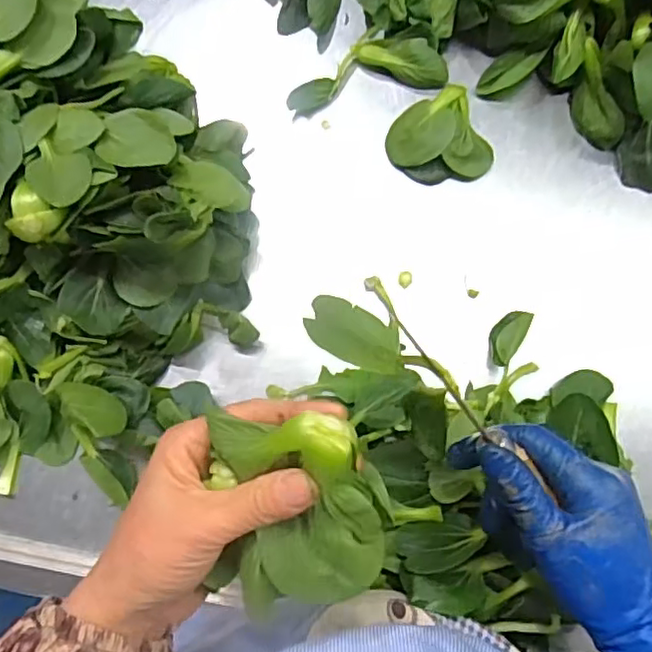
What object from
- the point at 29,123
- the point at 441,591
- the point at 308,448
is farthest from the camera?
the point at 29,123

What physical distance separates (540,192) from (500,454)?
236 millimetres

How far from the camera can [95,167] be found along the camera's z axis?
1.197ft

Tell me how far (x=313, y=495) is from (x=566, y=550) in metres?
0.130

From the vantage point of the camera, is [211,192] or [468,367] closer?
[211,192]

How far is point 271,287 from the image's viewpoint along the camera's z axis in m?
0.464

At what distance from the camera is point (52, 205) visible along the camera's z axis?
13.95 inches

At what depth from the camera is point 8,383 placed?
16.62 inches

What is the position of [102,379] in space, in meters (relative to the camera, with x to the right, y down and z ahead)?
(-0.150, 0.036, 0.418)

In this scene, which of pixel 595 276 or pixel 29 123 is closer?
pixel 29 123

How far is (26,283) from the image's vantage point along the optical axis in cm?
42.1

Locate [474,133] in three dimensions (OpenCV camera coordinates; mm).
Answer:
(109, -141, 456)

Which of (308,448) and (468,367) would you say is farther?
(468,367)

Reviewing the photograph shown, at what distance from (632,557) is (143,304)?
31.5cm

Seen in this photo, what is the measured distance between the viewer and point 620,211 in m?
0.446

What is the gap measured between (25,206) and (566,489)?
13.06 inches

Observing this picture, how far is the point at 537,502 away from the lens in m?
0.295

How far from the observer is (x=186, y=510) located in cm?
25.5

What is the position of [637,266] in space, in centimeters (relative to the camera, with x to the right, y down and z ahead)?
(21.9, -4.2, 43.7)

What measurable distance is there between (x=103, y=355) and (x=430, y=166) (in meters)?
0.267

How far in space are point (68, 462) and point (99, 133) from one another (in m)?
0.224

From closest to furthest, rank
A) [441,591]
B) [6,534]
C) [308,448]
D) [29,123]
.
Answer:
[308,448] < [441,591] < [29,123] < [6,534]

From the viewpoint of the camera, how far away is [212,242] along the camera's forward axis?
0.428 metres
